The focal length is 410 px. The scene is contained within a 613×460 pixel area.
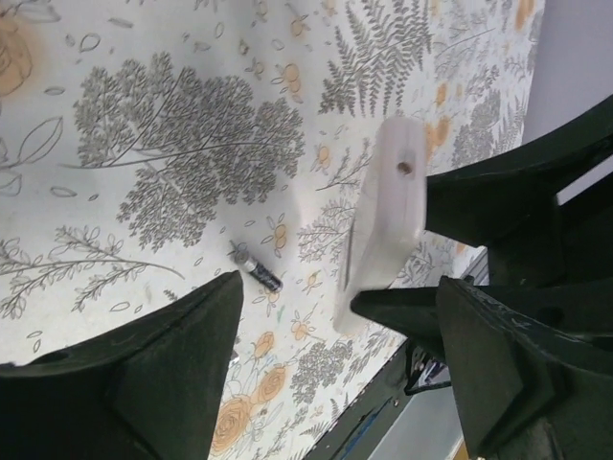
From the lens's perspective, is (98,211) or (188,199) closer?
(98,211)

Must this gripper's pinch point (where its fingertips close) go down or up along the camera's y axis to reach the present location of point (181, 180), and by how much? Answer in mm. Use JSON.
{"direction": "up", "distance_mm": 44}

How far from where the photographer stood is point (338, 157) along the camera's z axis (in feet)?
0.96

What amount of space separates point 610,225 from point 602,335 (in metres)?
0.05

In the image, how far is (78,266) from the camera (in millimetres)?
180

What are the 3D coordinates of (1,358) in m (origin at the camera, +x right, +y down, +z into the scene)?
(-0.116, 0.049, 0.168)

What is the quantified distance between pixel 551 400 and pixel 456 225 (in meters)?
0.16

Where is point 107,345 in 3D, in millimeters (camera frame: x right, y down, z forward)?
(-40, 24, 88)

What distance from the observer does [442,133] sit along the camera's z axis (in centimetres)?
41.8

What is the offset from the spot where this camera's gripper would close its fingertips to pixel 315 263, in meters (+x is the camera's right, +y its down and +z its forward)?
(-0.005, 0.004, 0.159)

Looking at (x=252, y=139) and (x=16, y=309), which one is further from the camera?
(x=252, y=139)

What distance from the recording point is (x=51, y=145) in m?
0.16

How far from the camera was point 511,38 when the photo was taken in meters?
0.51

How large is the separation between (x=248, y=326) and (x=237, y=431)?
8.1cm

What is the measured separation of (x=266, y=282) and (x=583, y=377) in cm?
21.4

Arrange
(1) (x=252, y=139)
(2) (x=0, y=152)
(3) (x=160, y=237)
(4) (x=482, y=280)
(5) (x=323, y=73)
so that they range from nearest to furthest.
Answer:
(2) (x=0, y=152)
(3) (x=160, y=237)
(1) (x=252, y=139)
(5) (x=323, y=73)
(4) (x=482, y=280)

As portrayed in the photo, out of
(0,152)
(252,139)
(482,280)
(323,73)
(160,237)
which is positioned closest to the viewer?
(0,152)

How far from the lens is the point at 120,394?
2.63 inches

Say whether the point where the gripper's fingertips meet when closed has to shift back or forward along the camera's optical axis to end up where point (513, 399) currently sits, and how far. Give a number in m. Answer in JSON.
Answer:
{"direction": "back", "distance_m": 0.075}

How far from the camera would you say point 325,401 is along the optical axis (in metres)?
0.38

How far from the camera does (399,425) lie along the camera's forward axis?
0.55 metres

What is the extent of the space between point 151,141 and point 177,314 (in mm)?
108

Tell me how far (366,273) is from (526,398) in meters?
0.10

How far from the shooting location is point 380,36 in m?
0.29

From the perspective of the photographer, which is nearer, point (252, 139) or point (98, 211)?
point (98, 211)

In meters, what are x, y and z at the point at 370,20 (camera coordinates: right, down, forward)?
(0.044, -0.144, 0.281)

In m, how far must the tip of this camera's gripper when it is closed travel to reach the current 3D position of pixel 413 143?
0.06
